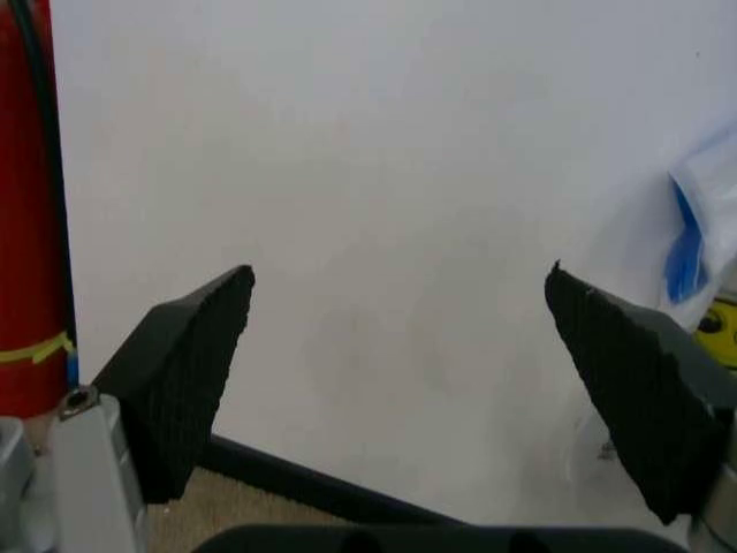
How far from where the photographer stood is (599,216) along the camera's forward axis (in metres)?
0.40

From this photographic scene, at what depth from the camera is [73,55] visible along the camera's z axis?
412mm

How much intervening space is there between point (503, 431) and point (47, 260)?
24.65 inches

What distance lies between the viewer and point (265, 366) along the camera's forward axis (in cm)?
49.8

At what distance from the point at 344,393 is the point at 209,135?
0.29 meters

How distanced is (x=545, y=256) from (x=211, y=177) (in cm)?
38.9

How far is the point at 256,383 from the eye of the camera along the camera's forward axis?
0.51m

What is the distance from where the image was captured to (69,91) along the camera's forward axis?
424 mm

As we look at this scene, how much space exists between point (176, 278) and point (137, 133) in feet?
0.45

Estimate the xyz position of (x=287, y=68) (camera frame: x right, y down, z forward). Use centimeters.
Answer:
(-8.6, -16.5, 39.2)

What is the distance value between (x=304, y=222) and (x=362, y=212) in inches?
2.70

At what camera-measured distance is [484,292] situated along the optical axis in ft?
1.44

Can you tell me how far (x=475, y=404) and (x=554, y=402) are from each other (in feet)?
0.32

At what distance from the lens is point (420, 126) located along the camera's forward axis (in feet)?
1.30

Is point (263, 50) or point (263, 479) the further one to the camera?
point (263, 479)

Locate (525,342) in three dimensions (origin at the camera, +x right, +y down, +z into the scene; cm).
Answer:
(19.0, 5.9, 45.2)

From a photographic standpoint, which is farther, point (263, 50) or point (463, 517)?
point (463, 517)

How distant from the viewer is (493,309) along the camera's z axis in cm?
44.4

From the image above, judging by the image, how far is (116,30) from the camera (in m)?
0.40

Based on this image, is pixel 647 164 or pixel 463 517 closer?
pixel 647 164

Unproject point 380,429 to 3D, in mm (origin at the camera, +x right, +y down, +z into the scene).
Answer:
(16, 155, 508)
